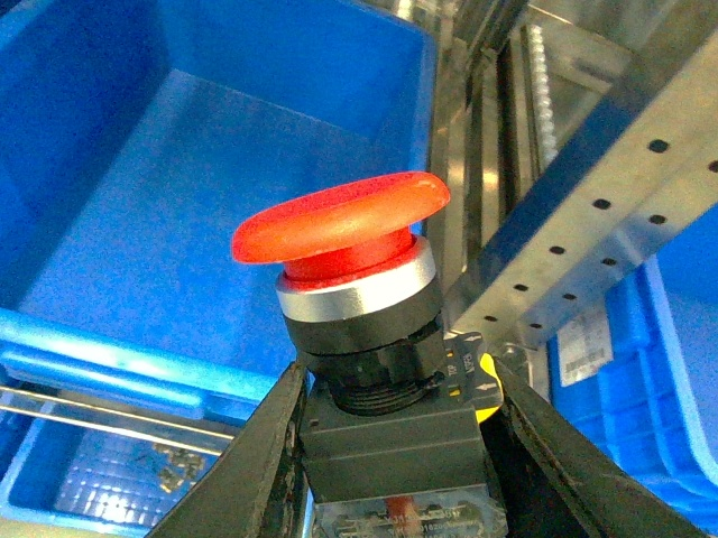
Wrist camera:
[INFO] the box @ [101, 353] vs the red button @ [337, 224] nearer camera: red button
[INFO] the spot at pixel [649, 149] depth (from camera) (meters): 0.256
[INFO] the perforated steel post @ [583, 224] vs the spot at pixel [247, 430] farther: perforated steel post @ [583, 224]
